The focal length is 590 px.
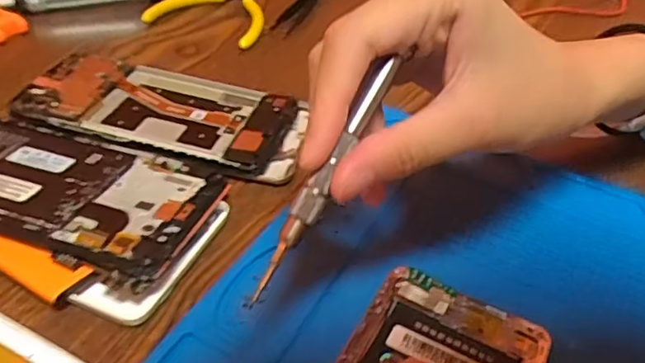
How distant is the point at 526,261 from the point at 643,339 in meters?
0.06

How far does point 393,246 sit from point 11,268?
16.4 cm

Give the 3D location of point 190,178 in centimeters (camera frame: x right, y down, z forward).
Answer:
(-6.4, -0.1, 28.7)

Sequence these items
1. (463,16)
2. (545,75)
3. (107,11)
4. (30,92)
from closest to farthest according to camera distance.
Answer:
(463,16) → (545,75) → (30,92) → (107,11)

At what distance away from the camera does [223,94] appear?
1.158ft

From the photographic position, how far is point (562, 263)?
0.925 ft

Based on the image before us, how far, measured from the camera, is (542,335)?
0.798ft

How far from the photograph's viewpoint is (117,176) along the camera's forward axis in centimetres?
28.6

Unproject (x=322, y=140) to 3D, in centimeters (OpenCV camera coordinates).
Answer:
(0.0, -1.3, 19.0)

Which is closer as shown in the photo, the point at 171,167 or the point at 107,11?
the point at 171,167

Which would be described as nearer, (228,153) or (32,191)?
(32,191)

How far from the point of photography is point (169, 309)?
0.24 meters

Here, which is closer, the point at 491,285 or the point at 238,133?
the point at 491,285

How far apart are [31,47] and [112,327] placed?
0.28 meters

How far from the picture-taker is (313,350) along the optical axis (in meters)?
0.24

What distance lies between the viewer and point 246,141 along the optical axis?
31.2 centimetres

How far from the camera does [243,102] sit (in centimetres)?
35.0

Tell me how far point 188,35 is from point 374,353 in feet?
0.94

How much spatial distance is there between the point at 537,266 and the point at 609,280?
33 mm

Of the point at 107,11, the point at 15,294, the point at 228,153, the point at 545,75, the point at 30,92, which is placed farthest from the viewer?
the point at 107,11

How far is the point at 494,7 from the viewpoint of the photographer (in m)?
0.20

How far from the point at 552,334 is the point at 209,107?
0.22m

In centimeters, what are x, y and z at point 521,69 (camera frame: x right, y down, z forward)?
(7.0, -4.0, 20.9)
